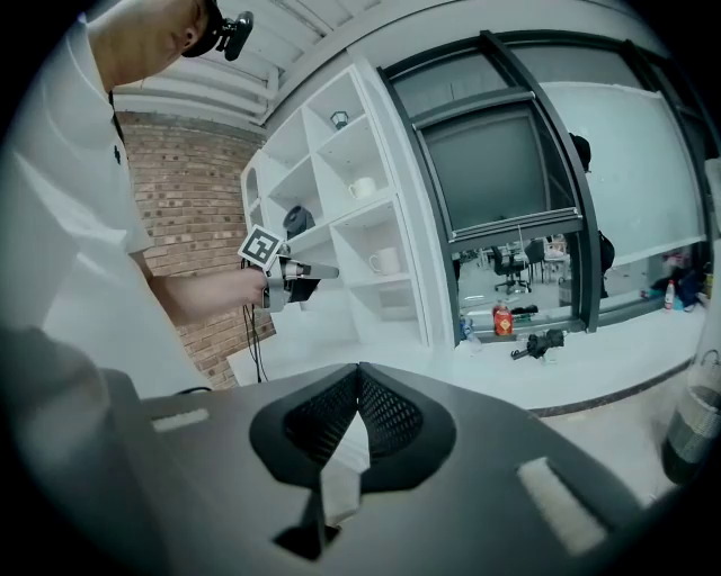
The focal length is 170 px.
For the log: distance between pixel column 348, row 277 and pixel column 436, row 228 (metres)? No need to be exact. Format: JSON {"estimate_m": 0.63}
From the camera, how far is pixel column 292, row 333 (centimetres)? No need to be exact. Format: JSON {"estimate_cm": 101}
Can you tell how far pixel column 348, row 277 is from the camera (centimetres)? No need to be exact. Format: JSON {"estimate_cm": 68}
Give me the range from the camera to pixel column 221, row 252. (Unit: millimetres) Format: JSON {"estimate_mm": 939}
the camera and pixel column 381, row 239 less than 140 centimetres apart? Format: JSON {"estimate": true}
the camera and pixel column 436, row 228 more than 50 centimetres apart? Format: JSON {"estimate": true}
